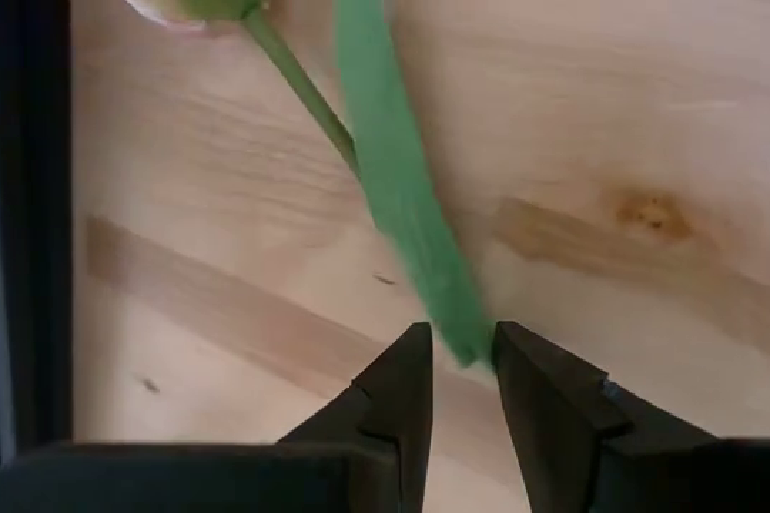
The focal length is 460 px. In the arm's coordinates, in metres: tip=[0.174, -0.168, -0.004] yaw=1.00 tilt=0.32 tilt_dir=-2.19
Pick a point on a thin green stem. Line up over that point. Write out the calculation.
Thin green stem: at (261, 29)
Going straight down, the gripper lands at: (469, 329)
Offset right in the picture ≈ -0.051 m
Offset up in the picture ≈ 0.071 m
Picture right, in the arm's axes = (cos(yaw), sin(yaw)) = (cos(1.00), sin(1.00)) = (0.540, 0.841)
Picture up, in the arm's axes = (-sin(yaw), cos(yaw)) = (-0.841, 0.540)
Move = offset right × picture right + offset up × picture up = -0.051 × (0.540, 0.841) + 0.071 × (-0.841, 0.540) = (-0.087, -0.005) m
Target = tip + move = (0.174, -0.168) + (-0.087, -0.005) = (0.087, -0.173) m
Length of the move = √((-0.087)² + (-0.005)²) = 0.087 m
Lined up before moving (within 0.02 m)? 0.087 ≥ 0.02, so no
